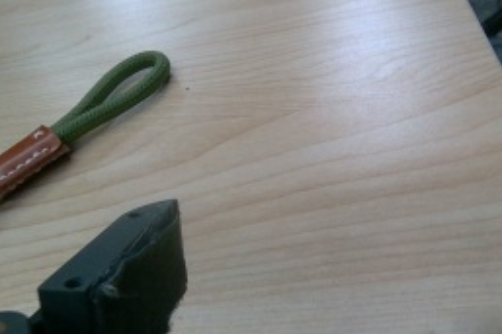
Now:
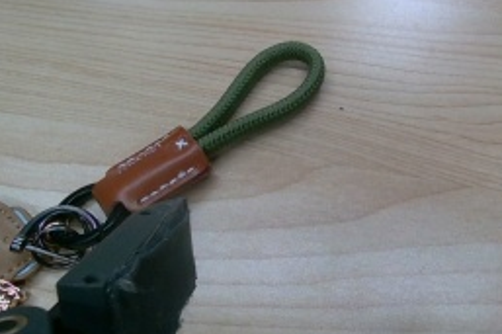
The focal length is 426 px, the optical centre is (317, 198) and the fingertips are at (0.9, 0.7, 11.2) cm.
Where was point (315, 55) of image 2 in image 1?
[160, 57]
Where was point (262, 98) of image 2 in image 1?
[113, 94]
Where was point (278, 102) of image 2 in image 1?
[125, 93]
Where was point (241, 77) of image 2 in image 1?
[98, 85]
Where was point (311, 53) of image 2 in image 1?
[157, 56]
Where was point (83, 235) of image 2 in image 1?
out of view
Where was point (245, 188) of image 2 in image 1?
[101, 161]
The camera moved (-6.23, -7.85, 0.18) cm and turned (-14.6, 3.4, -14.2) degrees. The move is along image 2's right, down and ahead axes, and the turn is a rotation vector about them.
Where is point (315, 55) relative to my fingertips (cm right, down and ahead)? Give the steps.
Same point in image 1: (160, 57)
Lens distortion: small
Without the rotation = (160, 57) rotated by (14.6, -3.4, 14.2) degrees = (167, -128)
Shift in y = -128 - 55 = -183 px
Pixels from centre = -128 - 198 = -326 px
Depth = (focal length × move down - pixels from centre × move ahead) / shift = (426 × (-7.85) - (-326) × 0.18) / (-183) = (-3344.1 - (-58.68)) / (-183) = -3285.42 / (-183) = 18.0 cm
Right of the camera = (x - centre x) × depth / focal length = (315 - 317) × 18.0 / 426 = -0.1 cm
Down from the camera = (y - centre y) × depth / focal length = (55 - 198) × 18.0 / 426 = -6.0 cm
Offset = (right, down, depth) - fingertips = (-0.1, -6.0, 18.0) - (0.9, 0.7, 11.2) = (-1.0, -6.7, 6.8) cm
Between the fingers? no
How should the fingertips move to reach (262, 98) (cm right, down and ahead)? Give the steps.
Same point in image 1: (113, 94)
Lens distortion: small
Without the rotation = (113, 94) rotated by (14.6, -3.4, 14.2) degrees = (105, -97)
Shift in y = -97 - 98 = -195 px
Pixels from centre = -97 - 198 = -295 px
Depth = (focal length × move down - pixels from centre × move ahead) / shift = (426 × (-7.85) - (-295) × 0.18) / (-195) = (-3344.1 - (-53.1)) / (-195) = -3291 / (-195) = 16.9 cm
Right of the camera = (x - centre x) × depth / focal length = (262 - 317) × 16.9 / 426 = -2.2 cm
Down from the camera = (y - centre y) × depth / focal length = (98 - 198) × 16.9 / 426 = -4.0 cm
Offset = (right, down, depth) - fingertips = (-2.2, -4.0, 16.9) - (0.9, 0.7, 11.2) = (-3.1, -4.7, 5.7) cm
Between the fingers? no
